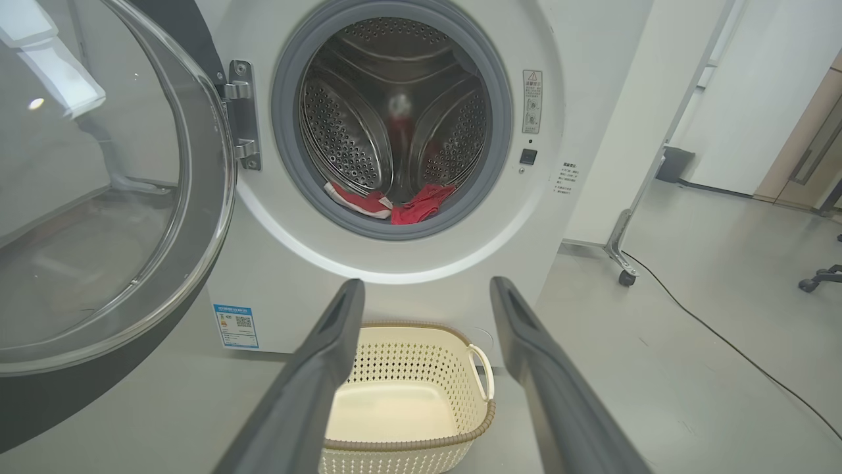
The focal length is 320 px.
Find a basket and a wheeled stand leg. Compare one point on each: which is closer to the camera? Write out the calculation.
Basket: pixel (413, 405), depth ≈ 55.6 cm
Wheeled stand leg: pixel (629, 274), depth ≈ 103.7 cm
Compare the depths: 55.6 < 103.7
Closer to the camera: basket
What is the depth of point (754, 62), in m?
2.08
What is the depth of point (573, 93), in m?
0.39
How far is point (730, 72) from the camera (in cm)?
215.2
